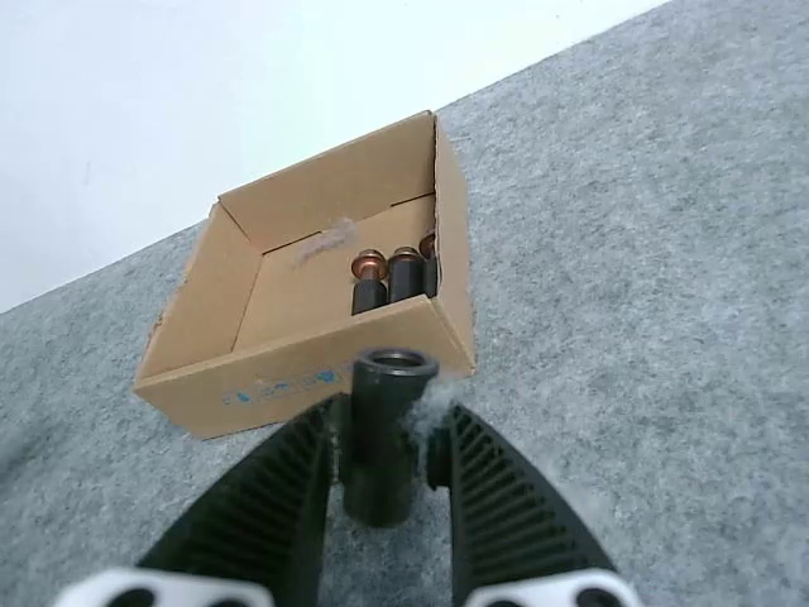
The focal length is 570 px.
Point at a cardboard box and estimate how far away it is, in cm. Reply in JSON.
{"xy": [271, 323], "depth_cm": 33.1}
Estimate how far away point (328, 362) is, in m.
0.23
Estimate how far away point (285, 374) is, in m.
0.24
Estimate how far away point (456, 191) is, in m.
0.30
